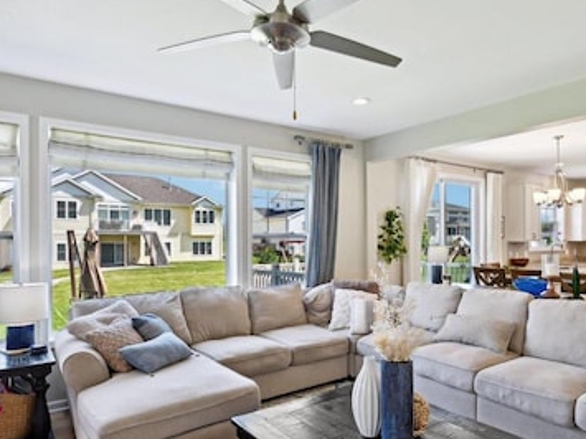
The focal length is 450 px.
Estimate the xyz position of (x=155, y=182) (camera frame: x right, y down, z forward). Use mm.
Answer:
(-1327, -362, 4563)

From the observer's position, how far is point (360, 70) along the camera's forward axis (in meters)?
3.36

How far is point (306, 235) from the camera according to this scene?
539 centimetres

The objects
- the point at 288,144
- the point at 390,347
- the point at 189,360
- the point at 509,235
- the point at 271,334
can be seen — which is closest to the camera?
the point at 390,347

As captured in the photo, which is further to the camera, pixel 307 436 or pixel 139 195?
pixel 139 195

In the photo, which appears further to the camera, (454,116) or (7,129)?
(454,116)

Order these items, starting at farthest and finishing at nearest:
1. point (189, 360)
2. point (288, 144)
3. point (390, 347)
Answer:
point (288, 144)
point (189, 360)
point (390, 347)

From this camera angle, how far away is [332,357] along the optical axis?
4008mm

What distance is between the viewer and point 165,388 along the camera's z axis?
8.89 ft

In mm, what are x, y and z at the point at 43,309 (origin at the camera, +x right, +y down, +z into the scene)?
(-1674, 613, 3184)

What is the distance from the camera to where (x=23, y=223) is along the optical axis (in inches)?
146

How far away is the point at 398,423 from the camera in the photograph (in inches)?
75.3

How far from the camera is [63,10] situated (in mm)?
2556

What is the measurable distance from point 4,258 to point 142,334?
1.36 m

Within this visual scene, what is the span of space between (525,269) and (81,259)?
5.55 meters

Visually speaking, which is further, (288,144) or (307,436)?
(288,144)

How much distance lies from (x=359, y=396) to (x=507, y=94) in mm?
3048

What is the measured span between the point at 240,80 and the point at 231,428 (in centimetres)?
251

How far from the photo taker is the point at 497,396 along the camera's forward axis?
2839 mm

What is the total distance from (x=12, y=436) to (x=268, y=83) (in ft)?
9.96

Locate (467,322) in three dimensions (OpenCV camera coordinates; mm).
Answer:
(1416, 830, 3551)

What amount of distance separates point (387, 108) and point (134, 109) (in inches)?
92.4

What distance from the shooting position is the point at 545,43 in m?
2.80
